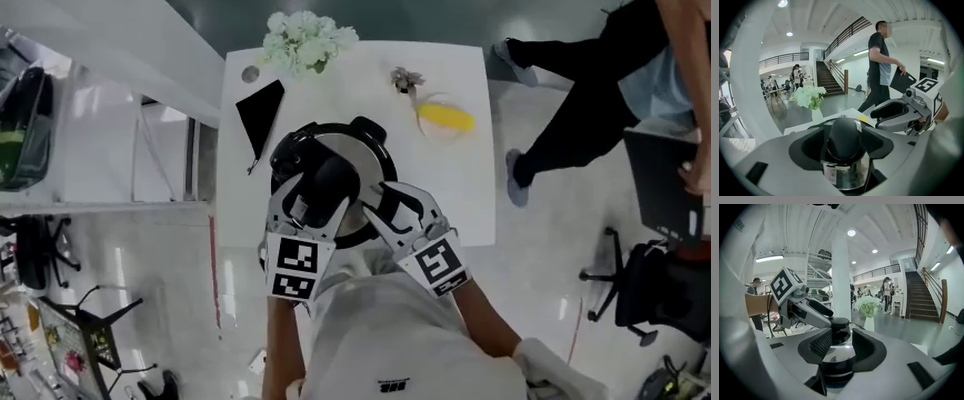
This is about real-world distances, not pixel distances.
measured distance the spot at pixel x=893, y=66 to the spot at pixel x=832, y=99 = 10.2 feet
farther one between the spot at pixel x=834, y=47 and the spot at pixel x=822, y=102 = The spot at pixel x=834, y=47
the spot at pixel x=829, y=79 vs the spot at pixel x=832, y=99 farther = The spot at pixel x=829, y=79
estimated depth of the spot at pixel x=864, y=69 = 10.3 feet
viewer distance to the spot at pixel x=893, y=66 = 6.1 feet
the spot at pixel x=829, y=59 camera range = 13.2 feet
